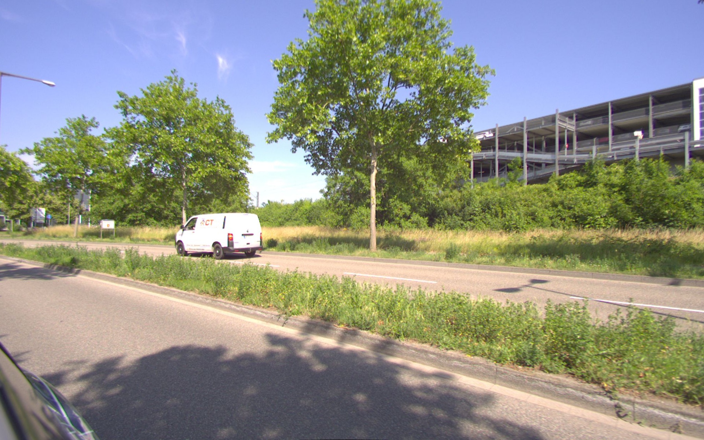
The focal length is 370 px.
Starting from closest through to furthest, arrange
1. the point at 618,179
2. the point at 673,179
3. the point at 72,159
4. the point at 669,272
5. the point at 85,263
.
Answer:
the point at 669,272
the point at 85,263
the point at 673,179
the point at 618,179
the point at 72,159

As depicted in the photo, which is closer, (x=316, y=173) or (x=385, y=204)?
(x=316, y=173)

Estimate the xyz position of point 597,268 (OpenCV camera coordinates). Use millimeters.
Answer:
(7038, 1351, 10262)

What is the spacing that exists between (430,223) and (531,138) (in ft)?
131

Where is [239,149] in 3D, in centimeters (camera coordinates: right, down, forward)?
(-752, -470, 2569)

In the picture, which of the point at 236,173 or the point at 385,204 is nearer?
the point at 236,173

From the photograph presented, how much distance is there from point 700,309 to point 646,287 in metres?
2.24

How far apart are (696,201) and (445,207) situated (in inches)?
815

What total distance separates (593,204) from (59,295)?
1183 inches

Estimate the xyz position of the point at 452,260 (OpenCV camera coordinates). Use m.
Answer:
(3.54, 1.37, 12.23)

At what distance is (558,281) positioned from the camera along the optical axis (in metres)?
9.04

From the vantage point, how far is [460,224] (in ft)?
120

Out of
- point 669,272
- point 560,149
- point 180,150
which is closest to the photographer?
point 669,272

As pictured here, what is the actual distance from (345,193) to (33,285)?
97.6ft

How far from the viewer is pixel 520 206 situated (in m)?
30.9

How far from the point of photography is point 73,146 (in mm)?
33538

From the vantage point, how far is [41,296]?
26.0 feet

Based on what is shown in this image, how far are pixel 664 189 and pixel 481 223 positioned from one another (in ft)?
45.4

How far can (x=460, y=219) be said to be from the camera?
123 feet

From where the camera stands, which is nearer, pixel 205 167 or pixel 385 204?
pixel 205 167

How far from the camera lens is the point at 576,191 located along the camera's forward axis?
29.8 meters

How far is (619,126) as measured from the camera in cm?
6067

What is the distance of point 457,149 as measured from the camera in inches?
685
